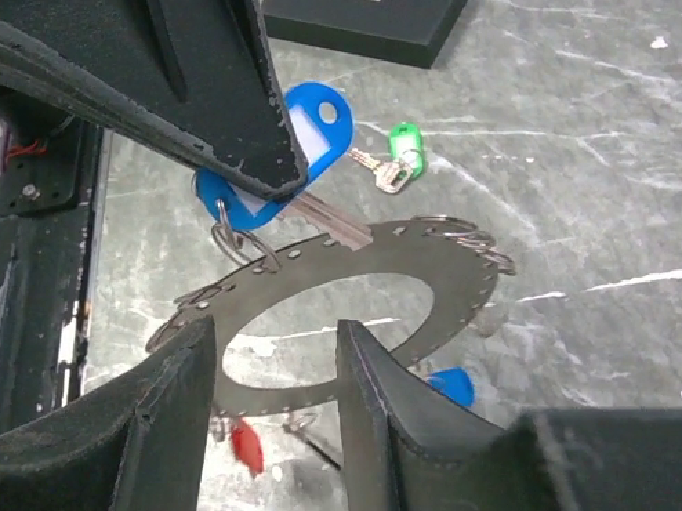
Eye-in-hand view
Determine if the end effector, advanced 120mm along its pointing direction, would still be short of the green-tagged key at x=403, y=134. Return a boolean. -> True
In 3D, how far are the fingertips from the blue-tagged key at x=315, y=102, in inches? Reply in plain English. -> The blue-tagged key at x=315, y=102 sits 2.4in from the gripper's fingertips.
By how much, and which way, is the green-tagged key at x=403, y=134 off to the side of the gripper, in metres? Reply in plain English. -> Laterally, the green-tagged key at x=403, y=134 lies away from the gripper tips by 0.082m to the right.
